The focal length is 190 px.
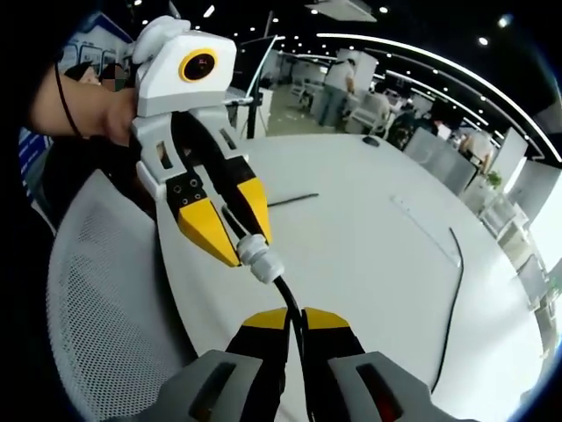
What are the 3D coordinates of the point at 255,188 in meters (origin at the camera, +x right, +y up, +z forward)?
(-0.025, 0.022, 0.132)

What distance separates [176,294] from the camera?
0.718ft

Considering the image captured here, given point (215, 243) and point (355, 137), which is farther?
point (355, 137)

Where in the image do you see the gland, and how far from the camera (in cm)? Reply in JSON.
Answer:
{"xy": [259, 251], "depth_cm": 11.4}

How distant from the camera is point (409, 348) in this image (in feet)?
0.659

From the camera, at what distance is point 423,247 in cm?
37.5

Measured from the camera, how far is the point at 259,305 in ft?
0.778

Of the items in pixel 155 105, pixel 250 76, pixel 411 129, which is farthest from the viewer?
pixel 411 129

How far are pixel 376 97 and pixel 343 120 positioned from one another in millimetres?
918

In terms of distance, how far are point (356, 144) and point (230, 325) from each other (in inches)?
33.21

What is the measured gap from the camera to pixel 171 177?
98 millimetres

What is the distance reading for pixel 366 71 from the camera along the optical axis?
10.466ft

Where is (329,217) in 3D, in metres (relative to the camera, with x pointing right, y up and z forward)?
(0.085, 0.003, 0.387)

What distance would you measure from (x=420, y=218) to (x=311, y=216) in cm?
35.6

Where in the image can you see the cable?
(289,303)

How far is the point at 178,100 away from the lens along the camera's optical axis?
9.7cm

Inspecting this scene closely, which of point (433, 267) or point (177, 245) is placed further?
point (433, 267)

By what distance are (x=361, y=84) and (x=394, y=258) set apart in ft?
15.361

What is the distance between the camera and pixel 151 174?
0.304 feet
